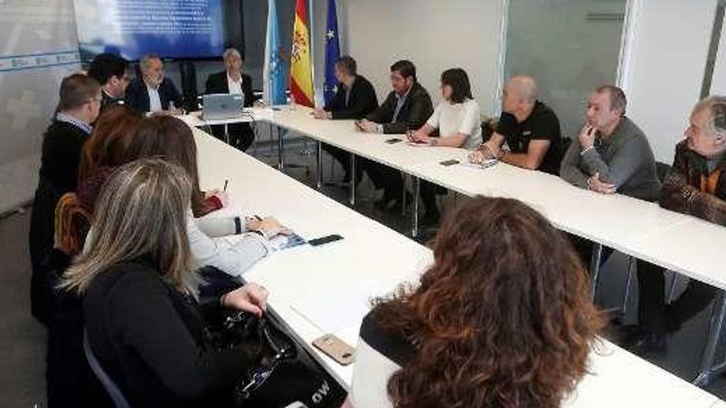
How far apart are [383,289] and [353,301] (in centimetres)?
13

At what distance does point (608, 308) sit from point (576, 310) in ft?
7.64

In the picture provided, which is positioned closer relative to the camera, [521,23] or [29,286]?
[29,286]

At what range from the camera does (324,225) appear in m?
2.45

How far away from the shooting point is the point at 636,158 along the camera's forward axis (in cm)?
279

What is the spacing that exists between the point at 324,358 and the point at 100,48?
552 centimetres

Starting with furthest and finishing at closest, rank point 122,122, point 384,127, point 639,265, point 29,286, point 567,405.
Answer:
point 384,127, point 29,286, point 639,265, point 122,122, point 567,405

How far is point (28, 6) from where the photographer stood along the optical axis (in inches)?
183

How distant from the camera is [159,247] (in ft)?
4.49

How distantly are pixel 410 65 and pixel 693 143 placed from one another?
253 centimetres

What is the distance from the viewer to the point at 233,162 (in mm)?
3655

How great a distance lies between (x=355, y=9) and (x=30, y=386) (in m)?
5.66

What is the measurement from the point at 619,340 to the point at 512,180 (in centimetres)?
100

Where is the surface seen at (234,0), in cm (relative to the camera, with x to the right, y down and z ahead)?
(-154, -245, 658)

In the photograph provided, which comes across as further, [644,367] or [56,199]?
[56,199]

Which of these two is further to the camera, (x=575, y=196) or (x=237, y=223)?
(x=575, y=196)

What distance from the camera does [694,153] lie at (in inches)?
95.2

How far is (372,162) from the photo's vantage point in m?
4.77

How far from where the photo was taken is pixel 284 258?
206 cm

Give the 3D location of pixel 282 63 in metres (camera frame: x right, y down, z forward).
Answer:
(-0.95, -1.67, 6.47)

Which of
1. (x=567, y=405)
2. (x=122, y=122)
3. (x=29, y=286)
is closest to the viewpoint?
(x=567, y=405)

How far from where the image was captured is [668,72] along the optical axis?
12.8 feet

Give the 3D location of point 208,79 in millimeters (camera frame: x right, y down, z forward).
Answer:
(-1643, -1321, 5808)
